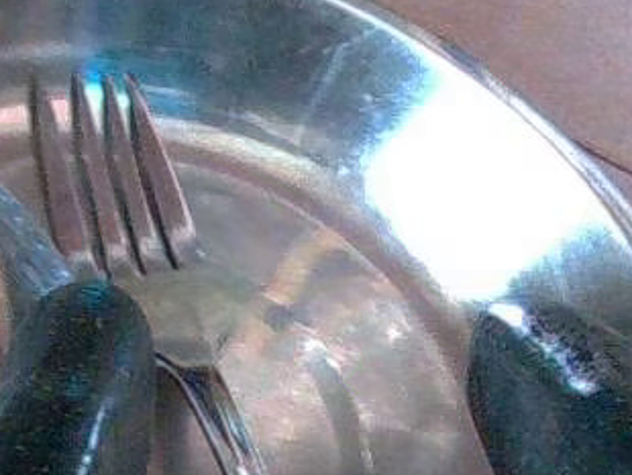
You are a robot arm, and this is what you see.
Q: Give me the range from the camera to pixel column 19, row 229. Roughly is fine.
A: Approximately 0.13 m.
Q: Is pixel column 82, row 270 further back in the scene than pixel column 70, row 453? (yes/no)
A: Yes.
Q: Which sits further from the lens, pixel column 347, row 217 or pixel column 516, row 394?
A: Pixel column 347, row 217.
Q: What's the distance to pixel column 123, row 143 from the camera position? Roughly is fine.
A: Approximately 0.15 m.
Q: Between pixel column 516, row 394 and pixel column 19, row 229, how far is it? Roughly is fine.
A: Approximately 0.08 m.
Q: I need the actual distance from pixel column 347, row 217 to pixel column 70, row 453, not the on-screen one. Roughly is fine.
A: Approximately 0.10 m.
Q: How long would a straight line from pixel column 123, row 143 to pixel column 82, row 270 be? Roughly is fine.
A: Approximately 0.03 m.
Q: how far away is pixel column 290, row 60 from the camera in this shot
Roughly is fine.
A: Approximately 0.15 m.
